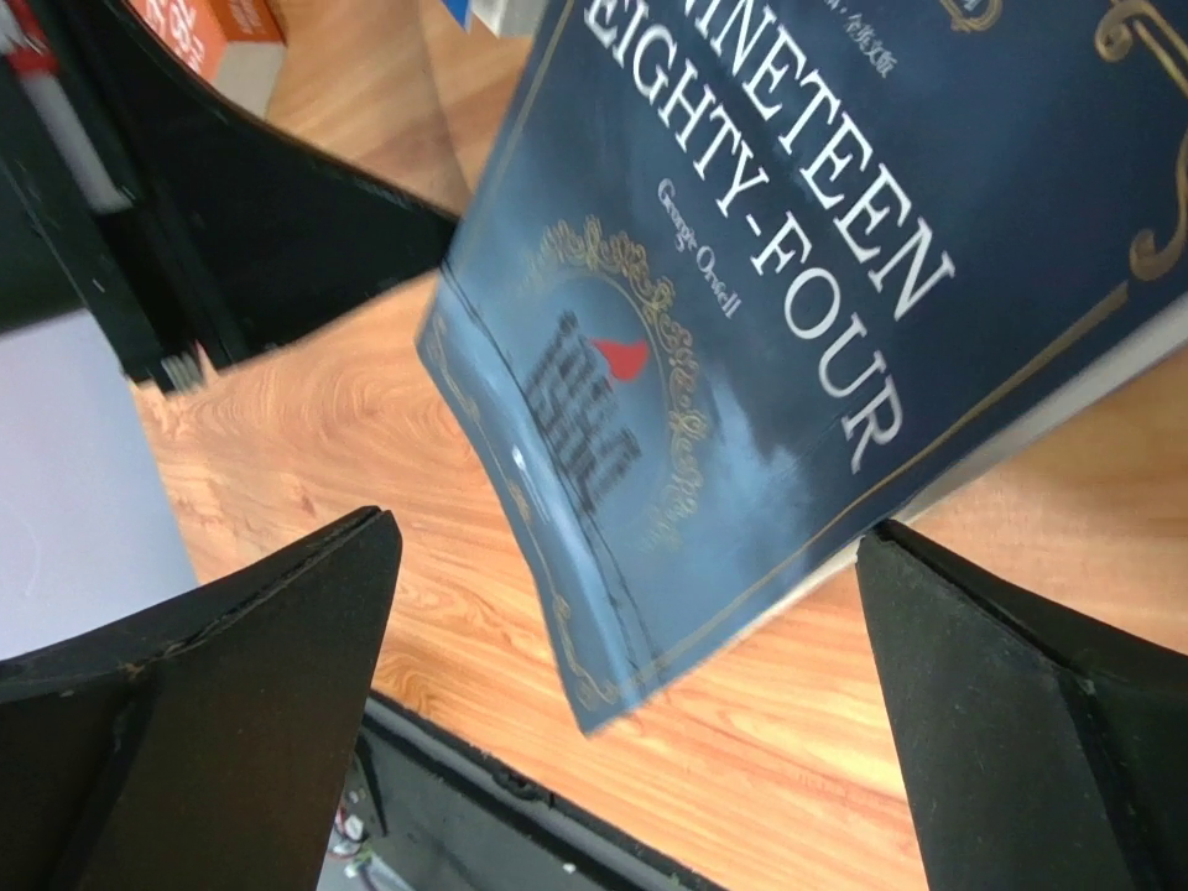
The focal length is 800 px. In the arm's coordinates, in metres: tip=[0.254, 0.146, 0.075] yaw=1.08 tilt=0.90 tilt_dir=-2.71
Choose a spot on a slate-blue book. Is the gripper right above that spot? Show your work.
Slate-blue book: at (809, 277)
Going straight down, the gripper lands at: (736, 477)
Offset right in the image: about 0.014 m
Offset up in the image: about 0.045 m
Image right, in the arm's axes = (cos(yaw), sin(yaw)) = (cos(1.08), sin(1.08)) = (0.471, 0.882)
Image up, in the arm's axes = (-sin(yaw), cos(yaw)) = (-0.882, 0.471)
Move = offset right * image right + offset up * image up = 0.014 * (0.471, 0.882) + 0.045 * (-0.882, 0.471) = (-0.033, 0.034) m
Target = tip + move = (0.254, 0.146) + (-0.033, 0.034) = (0.221, 0.180) m
Length of the move = sqrt((-0.033)^2 + 0.034^2) = 0.047 m
Lined up (within 0.02 m)? 0.047 >= 0.02, so no
